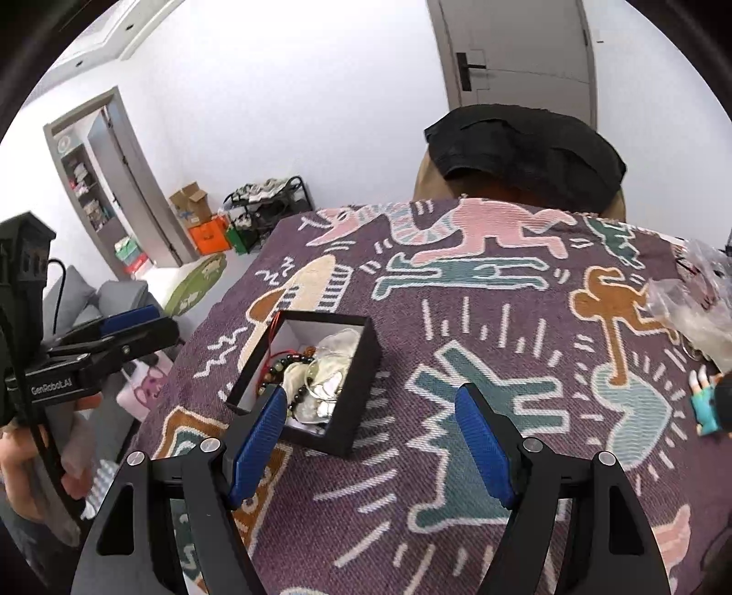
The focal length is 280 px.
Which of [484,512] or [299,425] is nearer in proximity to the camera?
[484,512]

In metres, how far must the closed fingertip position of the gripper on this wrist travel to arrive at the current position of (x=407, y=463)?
0.118

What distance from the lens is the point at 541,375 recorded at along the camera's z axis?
228 millimetres

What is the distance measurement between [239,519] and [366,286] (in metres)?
0.311

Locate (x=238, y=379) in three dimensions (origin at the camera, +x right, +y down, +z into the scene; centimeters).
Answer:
(-11.9, 5.8, 23.1)

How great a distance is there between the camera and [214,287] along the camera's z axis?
191.7 centimetres

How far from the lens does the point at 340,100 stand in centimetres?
128.7

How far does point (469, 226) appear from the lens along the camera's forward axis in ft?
1.335

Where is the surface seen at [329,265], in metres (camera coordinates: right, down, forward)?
(-0.062, -0.075, 0.419)

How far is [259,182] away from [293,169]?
0.324 meters

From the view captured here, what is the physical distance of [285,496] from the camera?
7.88 inches

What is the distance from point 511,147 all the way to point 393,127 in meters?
1.150

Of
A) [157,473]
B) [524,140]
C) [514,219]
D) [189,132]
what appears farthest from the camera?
[189,132]

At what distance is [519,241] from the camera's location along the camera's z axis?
14.48 inches

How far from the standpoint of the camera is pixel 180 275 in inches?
89.87

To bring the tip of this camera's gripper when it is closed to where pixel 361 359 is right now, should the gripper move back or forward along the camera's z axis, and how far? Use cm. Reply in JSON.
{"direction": "forward", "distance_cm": 10.2}

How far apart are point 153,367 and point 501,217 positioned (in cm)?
156.5

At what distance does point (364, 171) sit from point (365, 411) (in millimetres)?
1706

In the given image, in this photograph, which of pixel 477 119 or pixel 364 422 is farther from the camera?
pixel 477 119

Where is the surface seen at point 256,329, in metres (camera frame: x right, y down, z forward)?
(-0.152, 0.019, 0.357)

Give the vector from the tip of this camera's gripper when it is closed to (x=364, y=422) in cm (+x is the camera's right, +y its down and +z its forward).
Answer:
(-0.7, 6.0, 11.1)

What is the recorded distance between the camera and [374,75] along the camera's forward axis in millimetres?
1137

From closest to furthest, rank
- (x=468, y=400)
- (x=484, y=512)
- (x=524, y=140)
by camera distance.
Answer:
(x=468, y=400), (x=484, y=512), (x=524, y=140)

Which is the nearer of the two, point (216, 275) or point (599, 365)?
point (599, 365)

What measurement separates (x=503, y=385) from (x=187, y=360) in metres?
0.390

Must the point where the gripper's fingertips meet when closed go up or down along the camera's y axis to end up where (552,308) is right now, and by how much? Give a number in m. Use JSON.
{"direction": "up", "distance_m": 0.044}

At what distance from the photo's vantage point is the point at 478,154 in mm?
493
